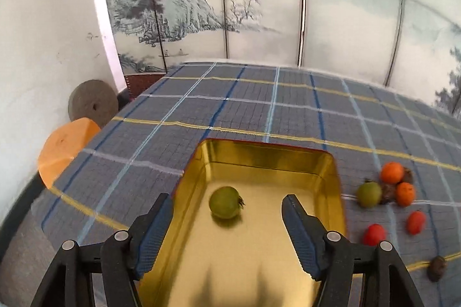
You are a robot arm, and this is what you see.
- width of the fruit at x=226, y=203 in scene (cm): 3.7
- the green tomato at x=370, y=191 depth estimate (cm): 19.6
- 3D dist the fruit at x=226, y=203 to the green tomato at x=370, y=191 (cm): 18.3
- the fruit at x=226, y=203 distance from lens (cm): 20.6
